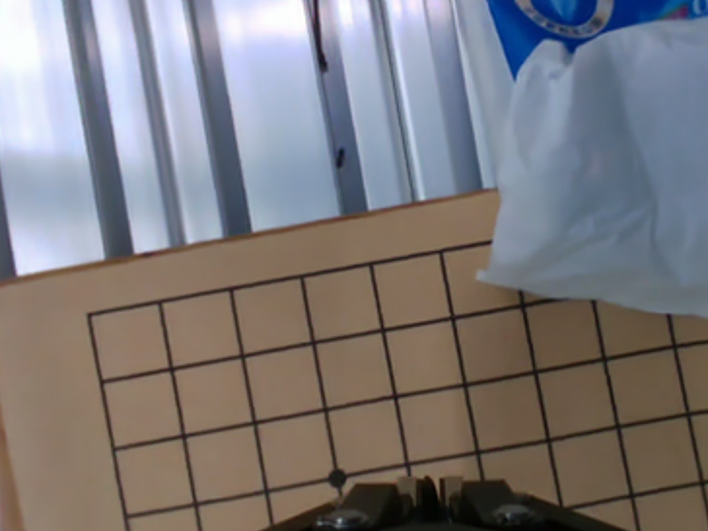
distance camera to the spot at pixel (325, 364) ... 29.8 cm
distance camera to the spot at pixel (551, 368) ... 29.0 cm
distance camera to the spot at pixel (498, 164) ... 27.3 cm
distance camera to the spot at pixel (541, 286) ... 27.6 cm
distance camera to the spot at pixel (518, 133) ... 24.1 cm
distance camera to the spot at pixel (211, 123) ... 30.7 cm
